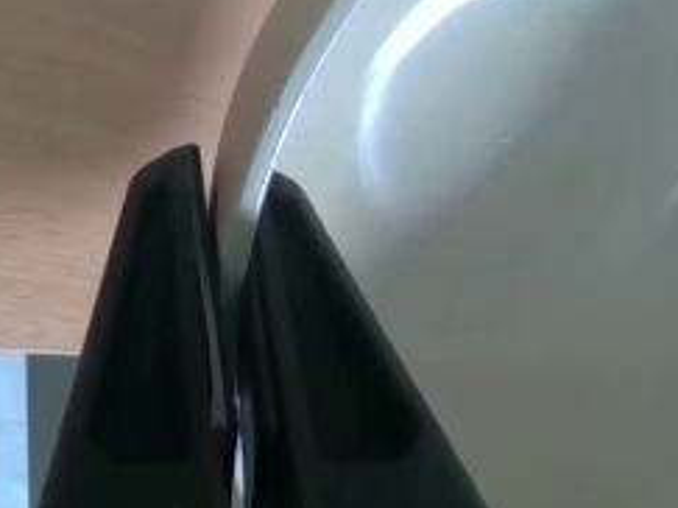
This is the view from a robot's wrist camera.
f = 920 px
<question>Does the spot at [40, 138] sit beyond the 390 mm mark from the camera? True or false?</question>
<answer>false</answer>
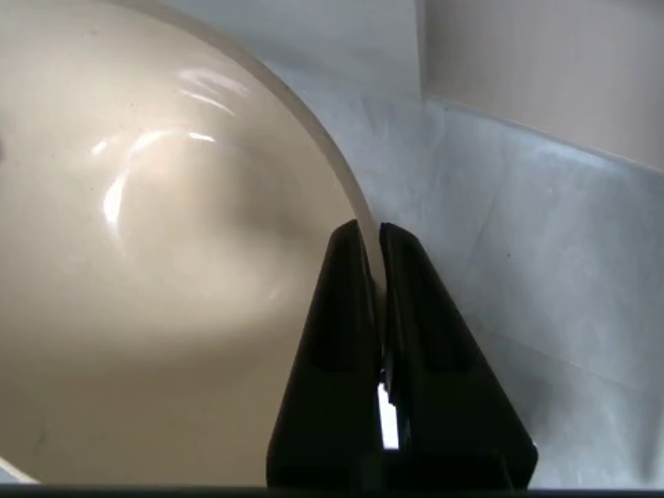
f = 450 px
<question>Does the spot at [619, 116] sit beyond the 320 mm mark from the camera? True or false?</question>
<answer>true</answer>
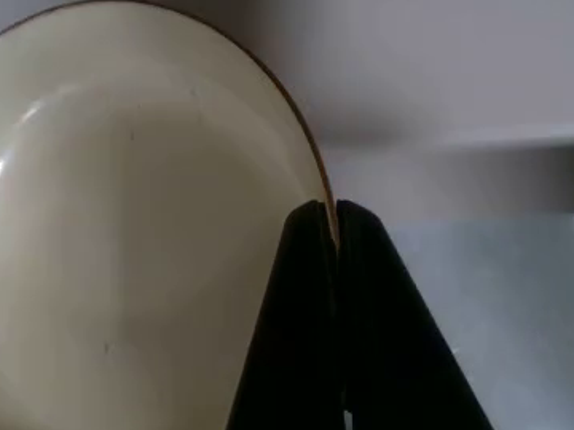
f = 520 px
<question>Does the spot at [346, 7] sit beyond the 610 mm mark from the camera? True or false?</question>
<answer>false</answer>
